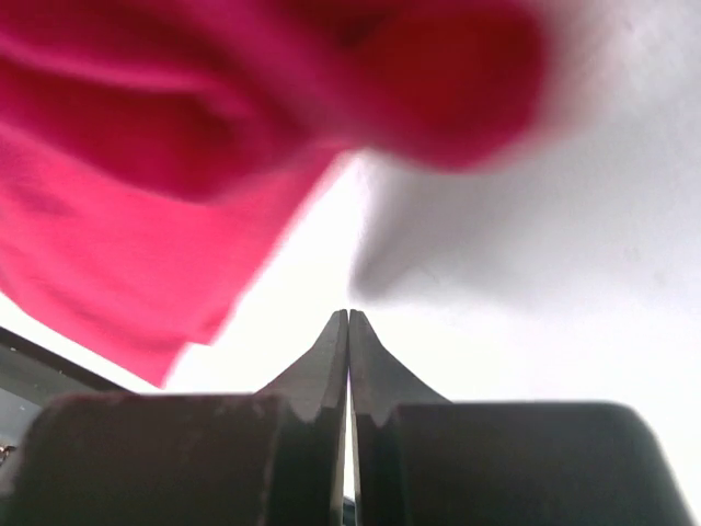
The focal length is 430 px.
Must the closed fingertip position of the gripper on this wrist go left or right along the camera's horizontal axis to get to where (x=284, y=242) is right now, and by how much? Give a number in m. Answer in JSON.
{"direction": "left", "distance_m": 0.022}

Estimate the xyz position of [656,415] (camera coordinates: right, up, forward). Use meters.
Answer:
(0.122, -0.060, 0.169)

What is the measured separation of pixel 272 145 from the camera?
0.117m

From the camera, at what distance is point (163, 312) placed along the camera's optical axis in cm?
20.1

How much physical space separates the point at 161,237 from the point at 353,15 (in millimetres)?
111

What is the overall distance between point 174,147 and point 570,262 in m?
0.121

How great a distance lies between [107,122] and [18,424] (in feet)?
1.906

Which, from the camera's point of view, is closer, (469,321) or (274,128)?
(274,128)

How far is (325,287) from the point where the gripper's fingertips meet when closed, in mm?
19

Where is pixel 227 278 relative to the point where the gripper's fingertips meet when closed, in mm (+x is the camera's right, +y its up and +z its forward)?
(-49, 12, 23)

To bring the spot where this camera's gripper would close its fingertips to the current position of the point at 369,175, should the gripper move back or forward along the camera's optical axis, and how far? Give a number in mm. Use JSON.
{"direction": "back", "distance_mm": 29}

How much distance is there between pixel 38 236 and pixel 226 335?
92 mm

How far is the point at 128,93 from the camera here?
0.121 meters

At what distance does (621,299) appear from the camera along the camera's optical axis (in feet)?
0.424

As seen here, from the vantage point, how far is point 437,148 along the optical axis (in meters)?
0.107

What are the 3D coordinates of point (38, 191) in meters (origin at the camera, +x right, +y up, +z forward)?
(-0.120, 0.028, 0.163)

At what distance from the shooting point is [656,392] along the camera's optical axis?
0.158 m

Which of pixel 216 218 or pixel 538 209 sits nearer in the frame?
pixel 538 209

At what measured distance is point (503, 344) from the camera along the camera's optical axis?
0.161m

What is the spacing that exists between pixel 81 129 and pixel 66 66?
0.79 inches

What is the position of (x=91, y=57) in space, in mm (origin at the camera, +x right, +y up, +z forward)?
(-69, 55, 113)

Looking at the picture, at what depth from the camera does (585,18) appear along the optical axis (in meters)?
0.081

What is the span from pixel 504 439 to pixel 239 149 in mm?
110

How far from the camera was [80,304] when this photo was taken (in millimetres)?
216

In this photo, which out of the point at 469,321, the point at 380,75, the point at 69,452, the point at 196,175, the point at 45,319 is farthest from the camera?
the point at 45,319

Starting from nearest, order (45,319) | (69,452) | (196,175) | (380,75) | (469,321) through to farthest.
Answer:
(69,452), (380,75), (196,175), (469,321), (45,319)
